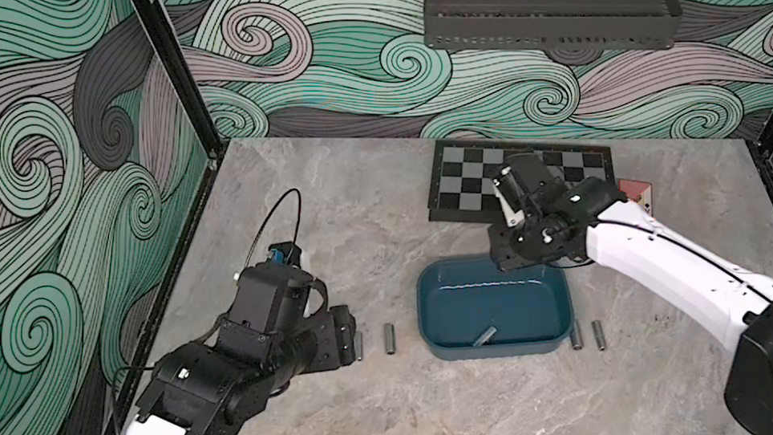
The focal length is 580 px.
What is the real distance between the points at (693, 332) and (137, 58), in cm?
104.8
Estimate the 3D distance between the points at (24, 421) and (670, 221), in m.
1.05
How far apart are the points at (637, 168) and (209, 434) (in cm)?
95.0
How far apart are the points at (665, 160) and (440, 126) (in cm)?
47.5
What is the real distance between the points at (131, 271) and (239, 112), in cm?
39.1
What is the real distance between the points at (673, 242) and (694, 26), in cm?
64.7
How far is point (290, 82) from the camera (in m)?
1.15
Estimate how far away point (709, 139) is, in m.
1.26
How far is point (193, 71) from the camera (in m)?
1.13
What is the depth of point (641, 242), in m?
0.57
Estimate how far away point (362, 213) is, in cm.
112.0
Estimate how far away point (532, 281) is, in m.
1.00
